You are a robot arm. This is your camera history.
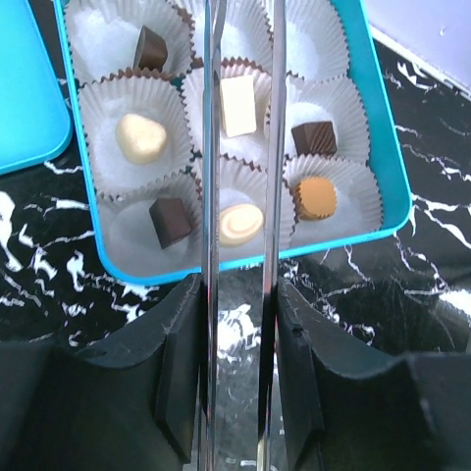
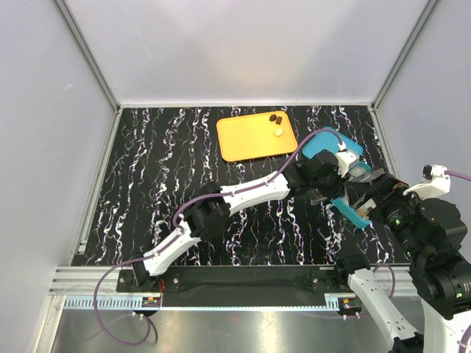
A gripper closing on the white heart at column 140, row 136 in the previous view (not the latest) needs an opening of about 0.03 m.
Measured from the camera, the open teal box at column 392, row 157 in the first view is 0.24 m away.
